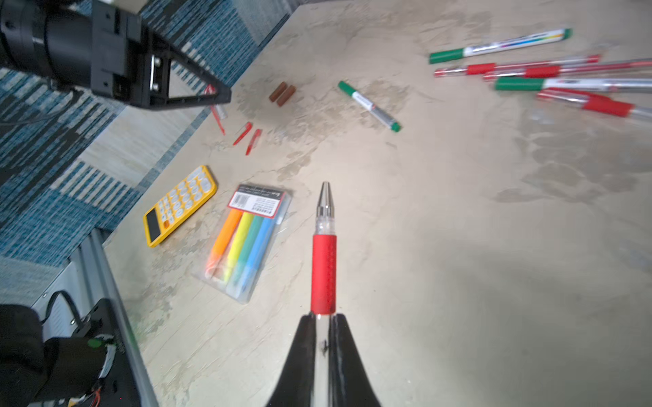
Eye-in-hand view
Let me know the depth of the bare red-grip pen @ <324, 271>. [cm] Answer in a sentence. I'd say 9.1 centimeters.
What depth does the camera see point <65, 129> at? [cm] Answer in a sentence. Its depth is about 43.1 centimeters.
depth of point <588, 302>
[cm] Tell me briefly. Estimated at 16.3 centimeters.
farther from camera: point <426, 147> than point <136, 350>? Answer yes or no. No.
I want to know how far point <397, 98> is from the camera. [cm] Tell me briefly. 31.9 centimeters or so.
Between point <435, 226> and point <386, 177>, which is further from where the shot was taken? Answer in a sentence. Point <386, 177> is the farther one.
Please determine how far apart point <588, 302> and the bare red-grip pen @ <324, 271> are. [cm] Answer in a sentence. I'd say 20.5 centimeters.
